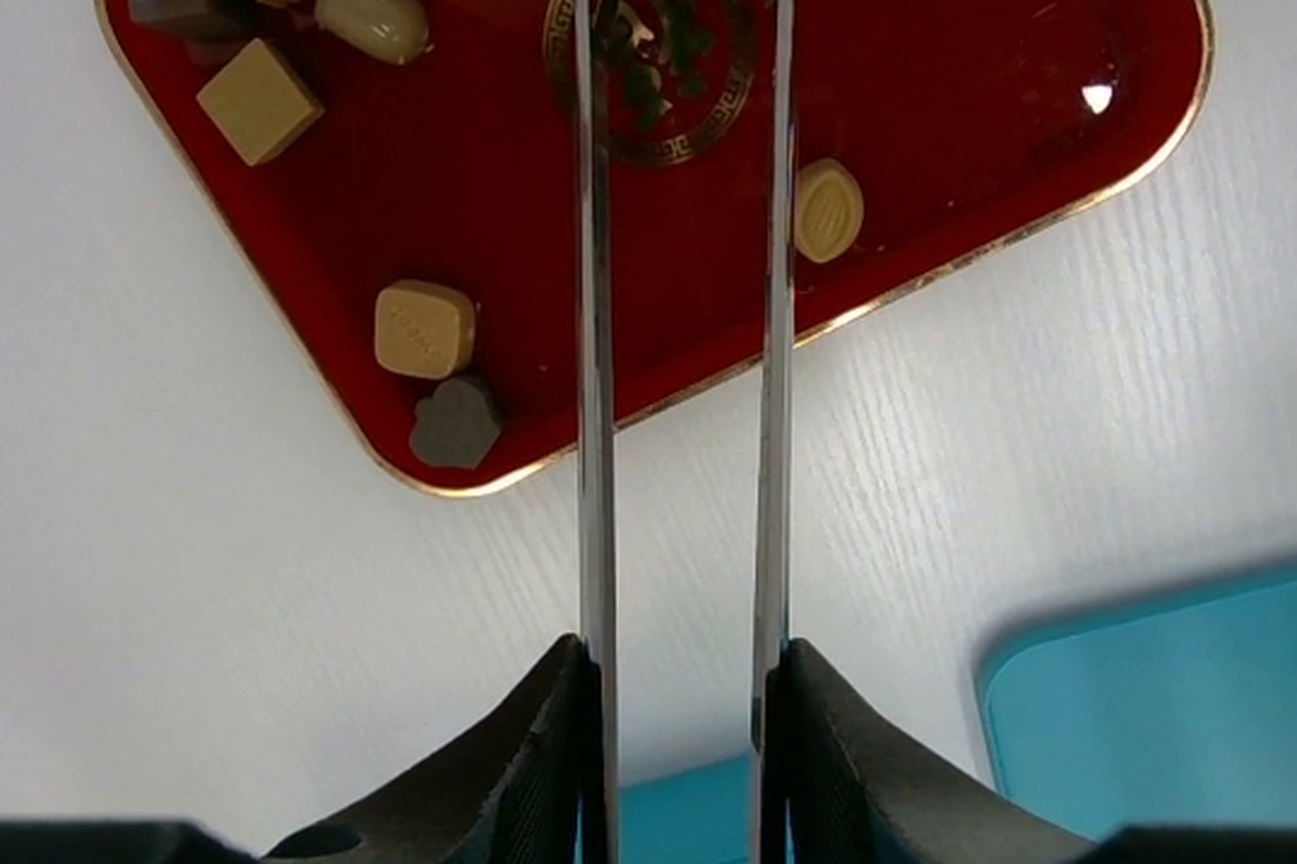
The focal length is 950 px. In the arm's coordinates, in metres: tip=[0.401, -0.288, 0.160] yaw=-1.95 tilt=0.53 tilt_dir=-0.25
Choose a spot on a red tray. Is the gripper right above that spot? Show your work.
Red tray: at (995, 95)
Where the gripper would land: (724, 443)
Offset right in the picture ≈ 0.068 m
Offset up in the picture ≈ 0.094 m
Picture right, in the arm's axes = (cos(yaw), sin(yaw)) = (cos(-1.95), sin(-1.95)) = (-0.370, -0.929)
Picture up, in the arm's axes = (-sin(yaw), cos(yaw)) = (0.929, -0.370)
Move = offset right × picture right + offset up × picture up = 0.068 × (-0.370, -0.929) + 0.094 × (0.929, -0.370) = (0.062, -0.098) m
Goal = tip + move = (0.401, -0.288) + (0.062, -0.098) = (0.463, -0.386) m
Length of the move = √(0.062² + (-0.098)²) = 0.116 m
Lined up (within 0.02 m)? 0.116 ≥ 0.02, so no
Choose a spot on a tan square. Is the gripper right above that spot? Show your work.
Tan square: at (261, 107)
Where the gripper would land: (724, 443)
Offset right in the picture ≈ -0.119 m
Offset up in the picture ≈ 0.090 m
Picture right, in the arm's axes = (cos(yaw), sin(yaw)) = (cos(-1.95), sin(-1.95)) = (-0.370, -0.929)
Picture up, in the arm's axes = (-sin(yaw), cos(yaw)) = (0.929, -0.370)
Move = offset right × picture right + offset up × picture up = -0.119 × (-0.370, -0.929) + 0.090 × (0.929, -0.370) = (0.128, 0.077) m
Goal = tip + move = (0.401, -0.288) + (0.128, 0.077) = (0.529, -0.211) m
Length of the move = √(0.128² + 0.077²) = 0.149 m
Lined up (within 0.02 m)? 0.149 ≥ 0.02, so no
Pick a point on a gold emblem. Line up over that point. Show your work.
Gold emblem: at (679, 44)
Where the gripper would land: (724, 443)
Offset right in the picture ≈ -0.012 m
Offset up in the picture ≈ 0.106 m
Picture right, in the arm's axes = (cos(yaw), sin(yaw)) = (cos(-1.95), sin(-1.95)) = (-0.370, -0.929)
Picture up, in the arm's axes = (-sin(yaw), cos(yaw)) = (0.929, -0.370)
Move = offset right × picture right + offset up × picture up = -0.012 × (-0.370, -0.929) + 0.106 × (0.929, -0.370) = (0.103, -0.028) m
Goal = tip + move = (0.401, -0.288) + (0.103, -0.028) = (0.504, -0.316) m
Length of the move = √(0.103² + (-0.028)²) = 0.107 m
Already lined up (within 0.02 m)? 0.107 ≥ 0.02, so no
